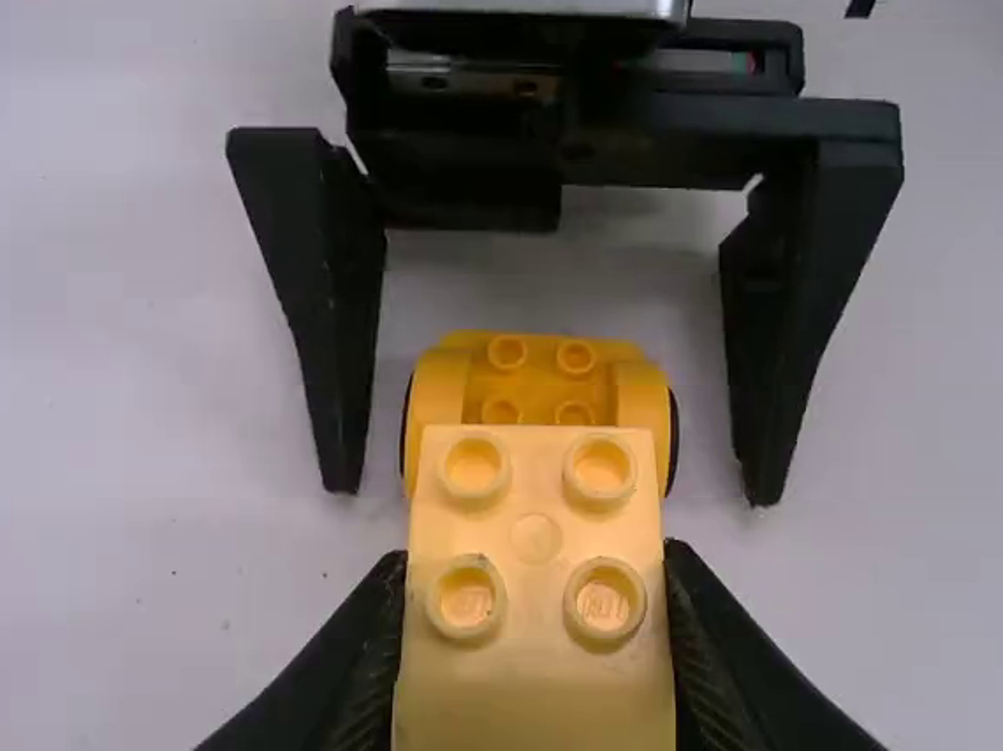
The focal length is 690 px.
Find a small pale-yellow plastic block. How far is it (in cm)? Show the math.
Position in the image: (535, 649)
Endpoints: (407, 588), (664, 588)
Size in pixels = 664 - 407 = 257 px
Physical size ≈ 3.0 cm
Depth = focal length * physical size / size in pixels = 690 * 3.0 / 257 = 8.1 cm
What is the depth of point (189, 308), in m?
0.188
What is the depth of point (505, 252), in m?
0.205
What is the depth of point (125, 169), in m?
0.214
